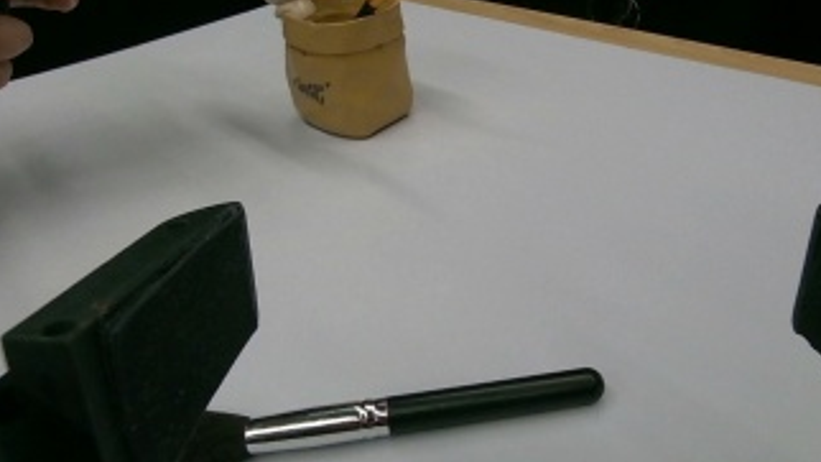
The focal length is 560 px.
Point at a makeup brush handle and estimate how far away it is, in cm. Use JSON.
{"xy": [513, 396], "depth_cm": 18.3}
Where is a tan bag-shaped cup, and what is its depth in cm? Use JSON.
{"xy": [348, 75], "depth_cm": 33.4}
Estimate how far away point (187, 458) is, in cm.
17.4
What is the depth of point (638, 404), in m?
0.19
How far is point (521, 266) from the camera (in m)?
0.25
